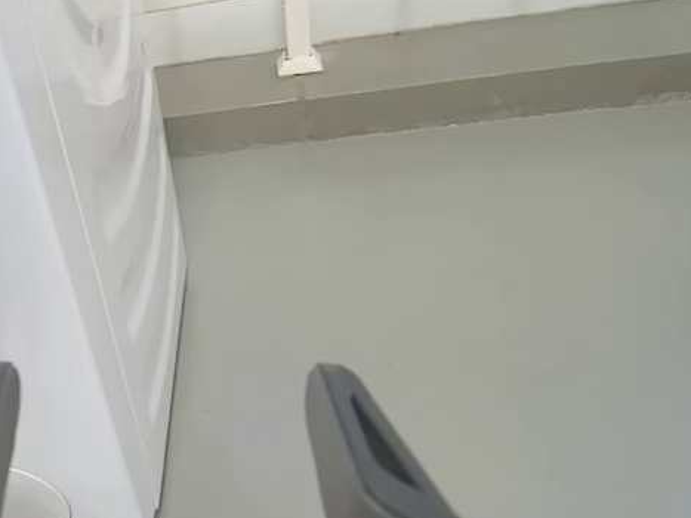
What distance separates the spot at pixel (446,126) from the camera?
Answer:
131.8 centimeters
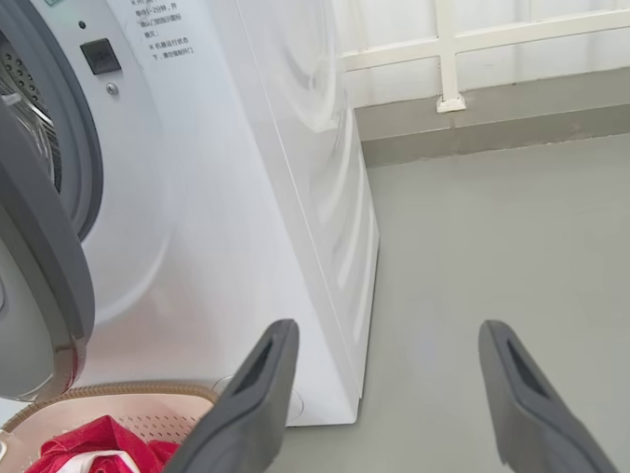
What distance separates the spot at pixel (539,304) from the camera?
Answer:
68.9 centimeters
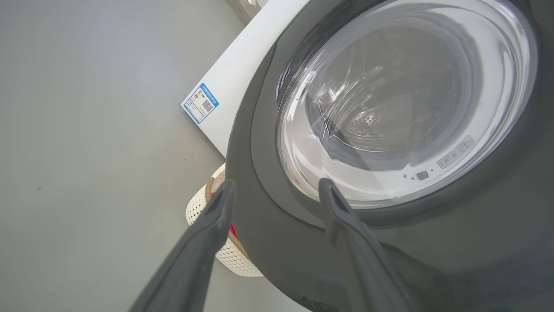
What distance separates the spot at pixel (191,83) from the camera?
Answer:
74.5 centimeters
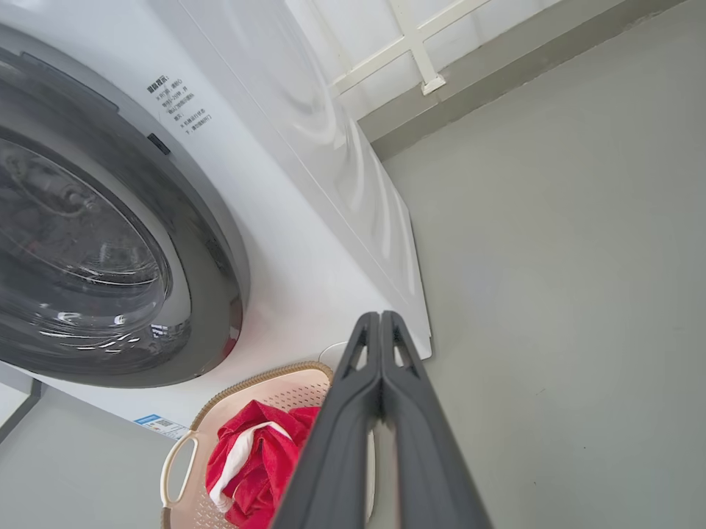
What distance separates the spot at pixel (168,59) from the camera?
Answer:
30.6 centimeters
